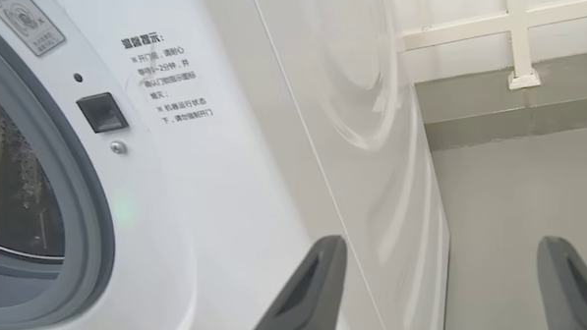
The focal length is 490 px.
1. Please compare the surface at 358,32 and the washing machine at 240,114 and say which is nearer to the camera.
The washing machine at 240,114 is nearer the lens.
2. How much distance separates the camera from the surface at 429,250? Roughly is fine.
It's roughly 0.60 metres from the lens.
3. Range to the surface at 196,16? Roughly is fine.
Estimated at 0.24 metres.
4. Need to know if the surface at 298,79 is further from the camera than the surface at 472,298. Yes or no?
No.
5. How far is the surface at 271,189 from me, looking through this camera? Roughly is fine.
Somewhere near 0.28 metres.
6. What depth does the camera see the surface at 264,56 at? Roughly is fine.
Looks like 0.27 metres.
